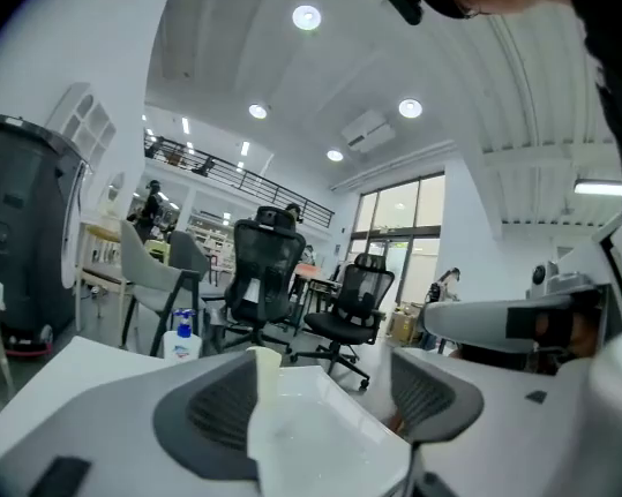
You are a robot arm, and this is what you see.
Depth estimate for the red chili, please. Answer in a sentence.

This photo doesn't show any red chili.

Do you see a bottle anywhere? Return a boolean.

true

